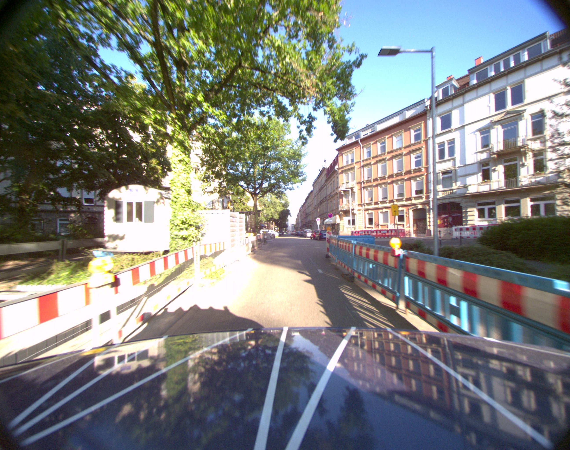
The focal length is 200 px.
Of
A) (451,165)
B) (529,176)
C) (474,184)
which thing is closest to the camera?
(529,176)

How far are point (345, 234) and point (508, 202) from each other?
735 inches

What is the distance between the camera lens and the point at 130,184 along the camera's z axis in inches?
642

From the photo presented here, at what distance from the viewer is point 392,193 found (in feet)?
89.5

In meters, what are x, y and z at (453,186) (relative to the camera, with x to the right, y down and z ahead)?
(18.37, -4.49, 21.90)

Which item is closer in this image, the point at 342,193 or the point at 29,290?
the point at 29,290

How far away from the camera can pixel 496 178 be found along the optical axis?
1915 cm

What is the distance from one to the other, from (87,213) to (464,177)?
43.6 meters

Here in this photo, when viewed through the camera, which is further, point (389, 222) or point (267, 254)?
point (389, 222)

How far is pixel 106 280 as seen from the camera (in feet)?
17.6

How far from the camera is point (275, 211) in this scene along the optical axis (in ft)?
193

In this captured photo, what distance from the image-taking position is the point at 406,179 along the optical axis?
25.7 meters

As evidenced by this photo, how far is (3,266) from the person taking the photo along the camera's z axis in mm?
7543

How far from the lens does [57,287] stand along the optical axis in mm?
5069

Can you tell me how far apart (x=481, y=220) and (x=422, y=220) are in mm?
5304

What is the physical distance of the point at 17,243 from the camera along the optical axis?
883cm

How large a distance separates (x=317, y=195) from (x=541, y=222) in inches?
2049

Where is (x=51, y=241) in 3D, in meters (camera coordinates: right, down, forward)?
(-10.82, 0.66, 9.23)

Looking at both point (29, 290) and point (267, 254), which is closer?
point (29, 290)

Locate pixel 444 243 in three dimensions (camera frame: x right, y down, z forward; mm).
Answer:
(11884, 1184, 14997)

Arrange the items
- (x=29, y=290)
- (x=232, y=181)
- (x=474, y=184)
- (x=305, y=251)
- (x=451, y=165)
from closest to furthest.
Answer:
(x=29, y=290)
(x=305, y=251)
(x=232, y=181)
(x=474, y=184)
(x=451, y=165)

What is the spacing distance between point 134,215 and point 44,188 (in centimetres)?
862

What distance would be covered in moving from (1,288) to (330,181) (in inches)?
1631
